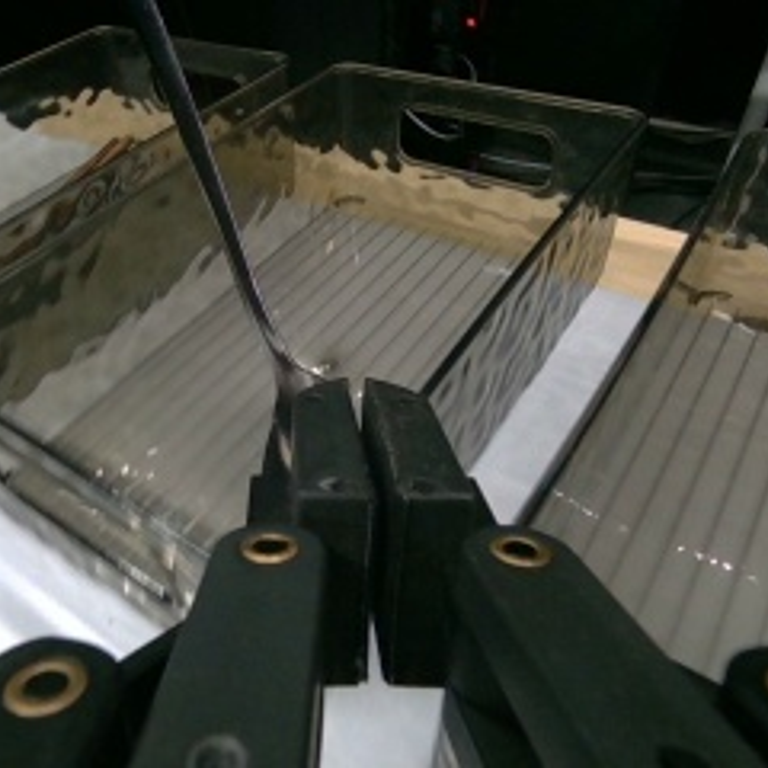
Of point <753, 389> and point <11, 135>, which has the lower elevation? point <753, 389>
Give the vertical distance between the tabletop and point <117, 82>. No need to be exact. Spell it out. four centimetres
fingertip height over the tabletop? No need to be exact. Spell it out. twelve centimetres
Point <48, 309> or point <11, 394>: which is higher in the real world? point <48, 309>
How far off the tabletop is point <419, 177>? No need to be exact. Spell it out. two centimetres
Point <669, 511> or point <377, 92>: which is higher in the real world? point <377, 92>
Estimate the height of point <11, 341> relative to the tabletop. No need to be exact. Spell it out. five centimetres
